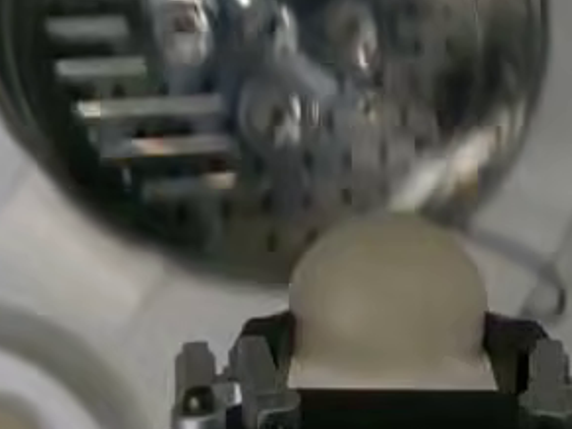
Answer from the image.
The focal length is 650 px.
How far does the camera sit from pixel (348, 408)?
Answer:
about 15.9 centimeters
How far does the camera sit from pixel (52, 296)?
Answer:
about 50.0 centimeters
What is the true 3D distance from pixel (52, 296) to pixel (537, 223)?
Answer:
about 41.2 centimeters
depth from camera for pixel (569, 170)
Answer:
about 58.7 centimeters
How far is it from pixel (348, 408) over to pixel (569, 170)?
Answer:
about 50.4 centimeters
What's the range from the camera to pixel (79, 380)?
Answer:
about 50.7 centimeters
So how far is pixel (523, 50) from pixel (79, 380)?
Answer:
about 38.9 centimeters
Give me the depth of pixel (523, 50).
Answer:
about 34.7 centimeters
